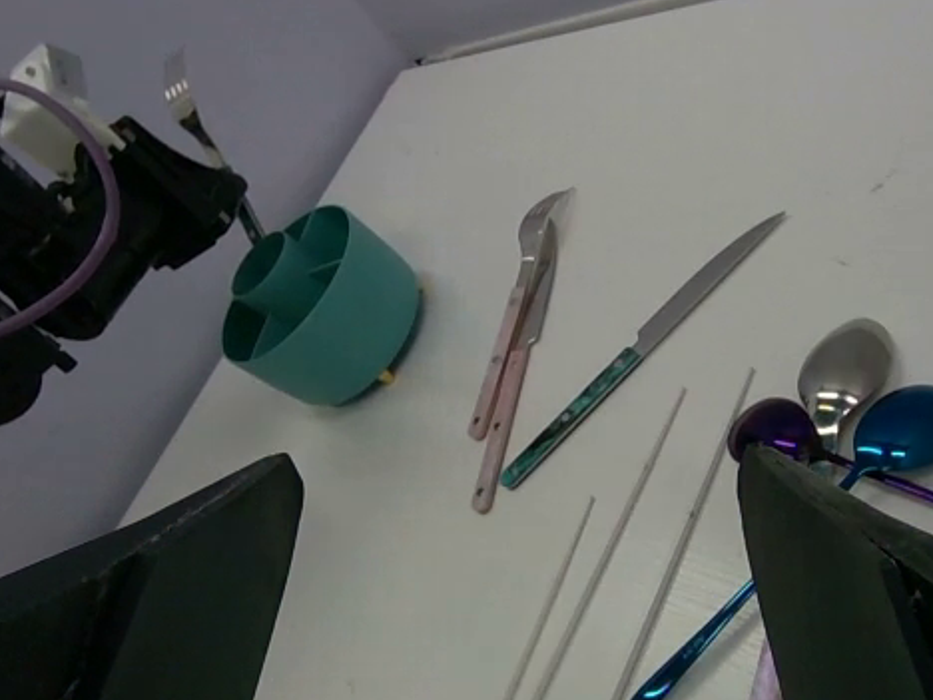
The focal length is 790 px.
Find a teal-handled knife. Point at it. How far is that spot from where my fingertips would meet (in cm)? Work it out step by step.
Where the fingertips would meet: at (518, 466), depth ~ 14.9 cm
Teal-handled knife: at (726, 260), depth ~ 46.7 cm
Ahead = object depth - fingertip depth = 46.7 - 14.9 = 31.8 cm
Right of the fingertips ~ 11.2 cm
Down from the fingertips ~ -8.1 cm
Distance = sqrt(ahead**2 + right**2 + down**2) = sqrt(31.8**2 + 11.2**2 + (-8.1)**2) = 34.7 cm
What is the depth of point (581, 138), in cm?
63.2
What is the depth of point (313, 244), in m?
0.641
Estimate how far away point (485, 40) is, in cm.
86.5
